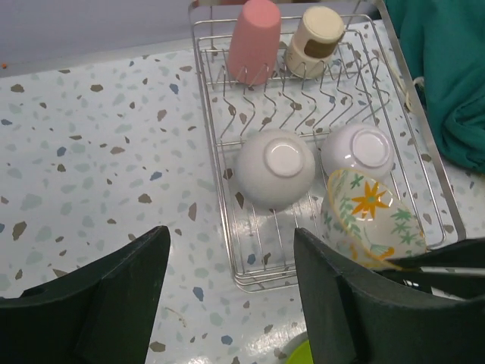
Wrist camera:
Operator: what's the x/y/z offset of the salmon-pink cup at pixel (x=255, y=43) from the fingertips in mm? camera axes: x right, y down, z forward
Robot: 19, -222, 266
